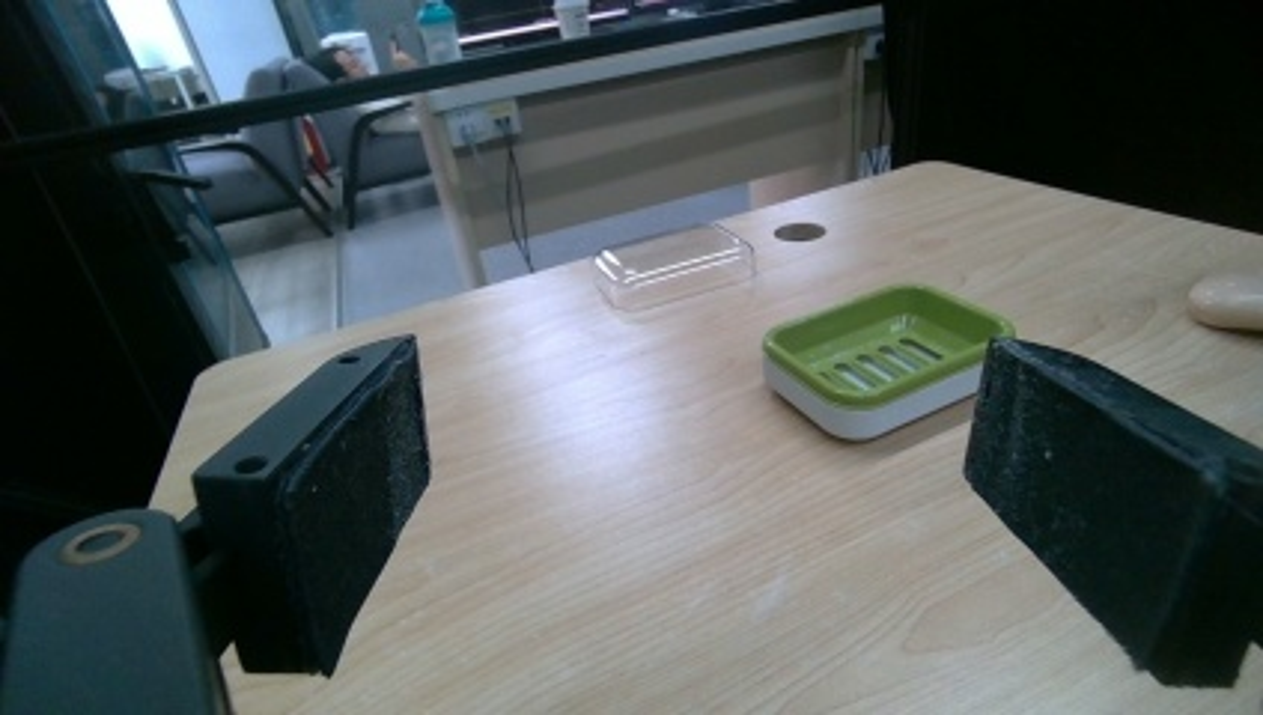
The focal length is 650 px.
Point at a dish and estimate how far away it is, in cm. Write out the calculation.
Location: (892, 358)
Opposite edges: (780, 397), (1003, 320)
Size in the image = sqrt((1003 - 780)^2 + (397 - 320)^2) = 236 px
True size ≈ 13.6 cm
Distance from the camera = focal length * true size / size in the image = 650 * 13.6 / 236 = 37.5 cm
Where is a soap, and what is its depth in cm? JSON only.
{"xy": [1228, 302], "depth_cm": 39.1}
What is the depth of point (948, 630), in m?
0.257
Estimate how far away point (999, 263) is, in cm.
50.5
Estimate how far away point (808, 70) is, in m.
1.649
